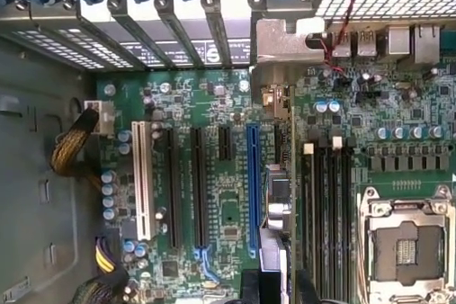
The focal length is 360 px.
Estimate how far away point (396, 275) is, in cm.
27.1
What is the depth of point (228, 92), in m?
0.261
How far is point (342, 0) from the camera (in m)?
0.192
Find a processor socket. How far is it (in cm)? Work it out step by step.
Pixel: (406, 236)
Edges: (358, 250), (455, 249)
Apparent span = √((455 − 358)² + (250 − 249)²) = 97 px
Physical span ≈ 7.5 cm
Depth = focal length × physical span / apparent span = 360 × 7.5 / 97 = 27.8 cm
